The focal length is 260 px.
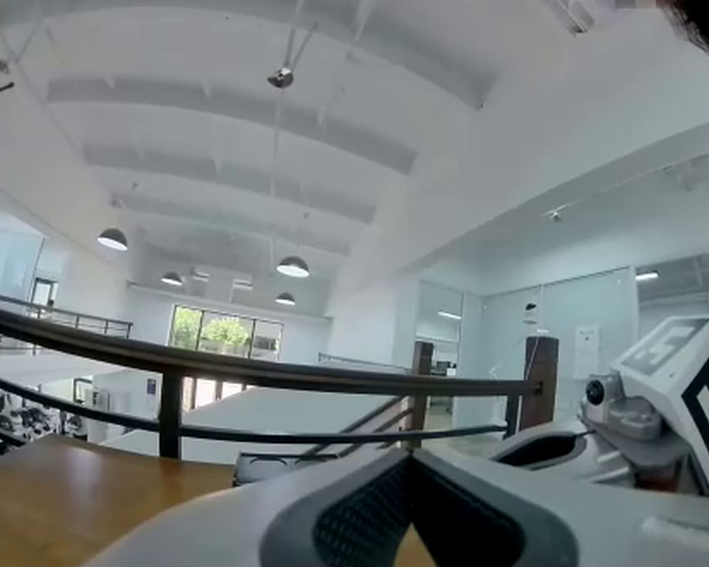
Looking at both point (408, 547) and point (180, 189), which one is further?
point (180, 189)

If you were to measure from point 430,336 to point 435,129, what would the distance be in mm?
2895

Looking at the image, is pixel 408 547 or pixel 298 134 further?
pixel 298 134

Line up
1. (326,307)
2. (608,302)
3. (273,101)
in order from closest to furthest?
1. (608,302)
2. (273,101)
3. (326,307)

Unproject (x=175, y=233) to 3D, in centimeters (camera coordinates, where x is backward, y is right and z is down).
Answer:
(-530.2, -388.6, -114.1)

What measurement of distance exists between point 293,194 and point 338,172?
899 mm

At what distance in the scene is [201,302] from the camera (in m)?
5.480

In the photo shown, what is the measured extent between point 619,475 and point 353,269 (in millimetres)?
4886

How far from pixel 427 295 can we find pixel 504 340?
1.395 meters

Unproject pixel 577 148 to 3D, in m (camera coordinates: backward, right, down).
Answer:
(-1.072, 1.207, -0.831)

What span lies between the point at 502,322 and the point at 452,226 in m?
2.214

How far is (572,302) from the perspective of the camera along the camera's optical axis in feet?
8.148

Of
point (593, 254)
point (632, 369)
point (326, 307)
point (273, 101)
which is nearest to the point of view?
point (632, 369)

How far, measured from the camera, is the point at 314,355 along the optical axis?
5.359m

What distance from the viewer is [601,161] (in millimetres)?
922

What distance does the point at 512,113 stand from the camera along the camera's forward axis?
165.4 centimetres

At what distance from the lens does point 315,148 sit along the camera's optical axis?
3292 mm

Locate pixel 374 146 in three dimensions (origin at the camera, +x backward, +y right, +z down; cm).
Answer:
(-322.4, 20.5, -178.0)

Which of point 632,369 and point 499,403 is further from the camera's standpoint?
point 499,403

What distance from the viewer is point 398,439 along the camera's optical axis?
0.823m

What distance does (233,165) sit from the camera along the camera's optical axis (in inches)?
152.56

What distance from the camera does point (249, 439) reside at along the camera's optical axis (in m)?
0.692

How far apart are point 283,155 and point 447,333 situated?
3586mm
